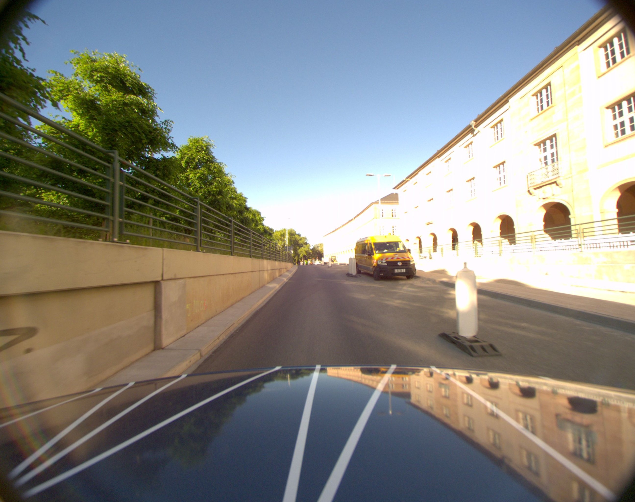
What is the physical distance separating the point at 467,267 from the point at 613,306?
10.0 metres

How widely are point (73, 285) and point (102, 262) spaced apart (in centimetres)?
37

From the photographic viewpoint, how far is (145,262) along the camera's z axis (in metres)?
3.17

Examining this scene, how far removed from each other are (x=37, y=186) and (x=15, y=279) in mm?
926

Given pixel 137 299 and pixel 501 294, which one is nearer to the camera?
pixel 137 299

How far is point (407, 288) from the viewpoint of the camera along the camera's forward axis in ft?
31.2

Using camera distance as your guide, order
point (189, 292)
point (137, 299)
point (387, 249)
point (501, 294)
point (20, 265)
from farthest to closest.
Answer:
point (387, 249) → point (501, 294) → point (189, 292) → point (137, 299) → point (20, 265)

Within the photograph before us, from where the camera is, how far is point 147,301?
328cm

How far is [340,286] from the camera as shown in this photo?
10813mm

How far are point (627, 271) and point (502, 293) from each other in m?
5.09

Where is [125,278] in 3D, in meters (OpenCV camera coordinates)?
(-2.44, 0.32, 2.81)

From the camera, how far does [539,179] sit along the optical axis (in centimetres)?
1566

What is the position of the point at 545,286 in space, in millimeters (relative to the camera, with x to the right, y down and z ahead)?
(9788, 1442, 9642)

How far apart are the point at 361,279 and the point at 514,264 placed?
8453 mm

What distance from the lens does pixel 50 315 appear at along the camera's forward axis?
83.4 inches

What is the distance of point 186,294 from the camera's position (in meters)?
4.10

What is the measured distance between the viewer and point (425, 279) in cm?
1105

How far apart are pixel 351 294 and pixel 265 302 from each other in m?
3.20

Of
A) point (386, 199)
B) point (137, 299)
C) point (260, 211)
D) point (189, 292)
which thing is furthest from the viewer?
point (386, 199)

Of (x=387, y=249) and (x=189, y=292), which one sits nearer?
(x=189, y=292)

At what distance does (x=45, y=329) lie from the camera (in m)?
2.07

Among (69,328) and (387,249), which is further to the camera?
(387,249)

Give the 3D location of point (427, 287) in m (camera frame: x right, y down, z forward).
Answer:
(4.58, 1.45, 9.39)
